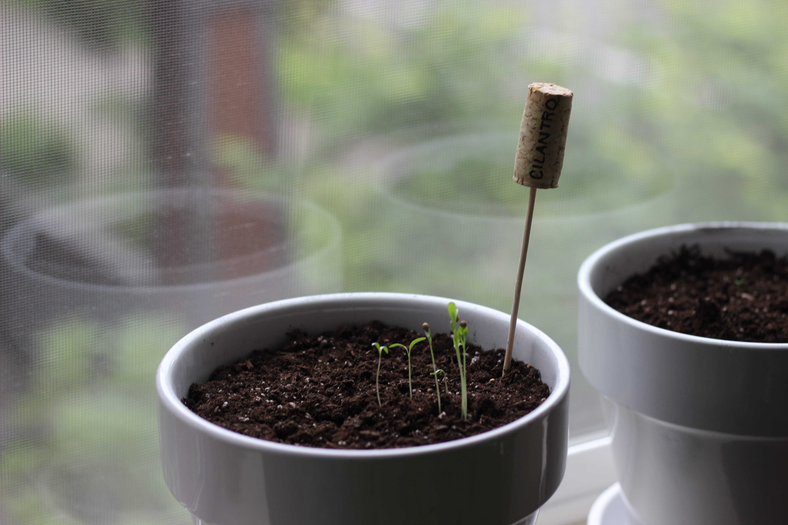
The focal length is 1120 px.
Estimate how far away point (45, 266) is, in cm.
53.9
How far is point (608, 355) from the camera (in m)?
0.565
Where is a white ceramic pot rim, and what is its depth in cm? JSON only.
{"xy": [326, 452], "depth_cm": 41.5}
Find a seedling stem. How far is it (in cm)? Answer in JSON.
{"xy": [434, 368], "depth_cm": 50.6}
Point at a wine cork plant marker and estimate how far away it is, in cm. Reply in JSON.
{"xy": [538, 164], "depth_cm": 48.3}
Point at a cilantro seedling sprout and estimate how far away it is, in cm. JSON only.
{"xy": [461, 361], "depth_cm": 52.3}
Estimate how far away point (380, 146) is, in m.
0.613
